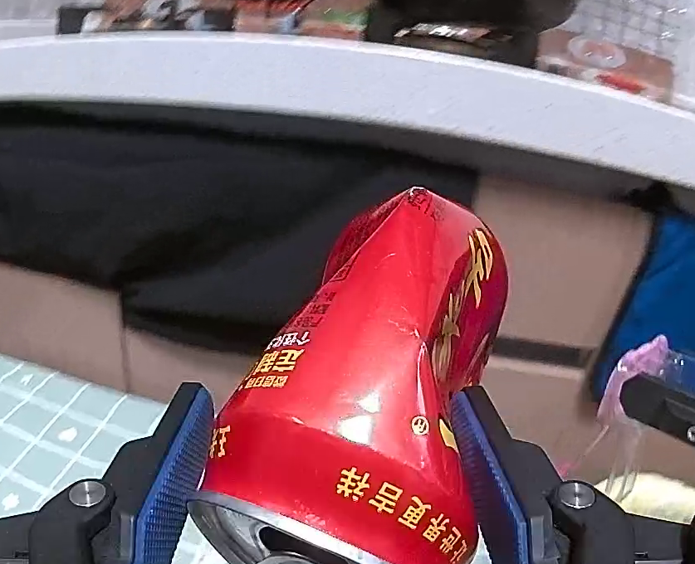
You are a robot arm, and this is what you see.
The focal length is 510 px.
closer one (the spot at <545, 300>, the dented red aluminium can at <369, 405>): dented red aluminium can at <369, 405>
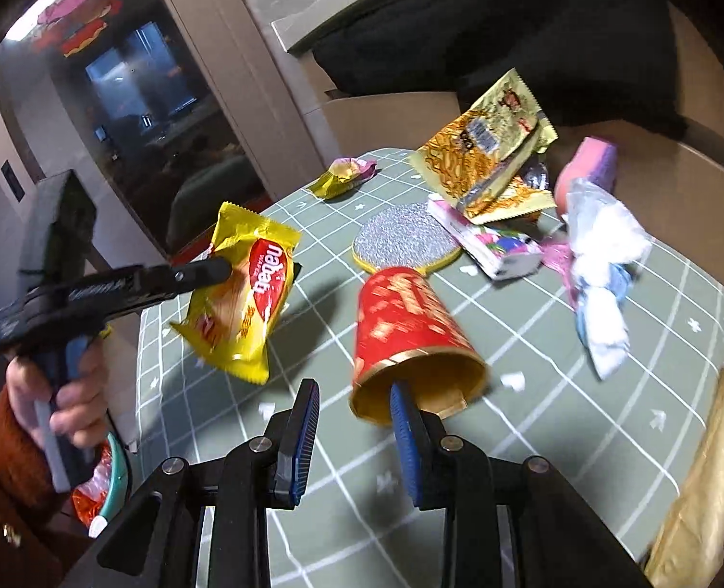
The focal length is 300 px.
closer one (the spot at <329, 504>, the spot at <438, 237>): spot at <329, 504>
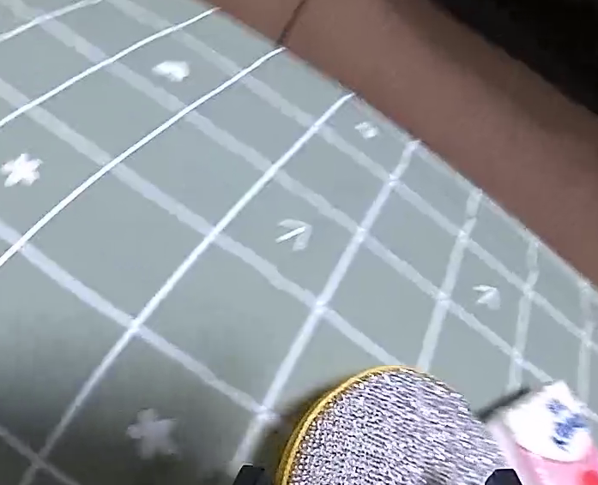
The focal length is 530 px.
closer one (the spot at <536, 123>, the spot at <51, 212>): spot at <51, 212>
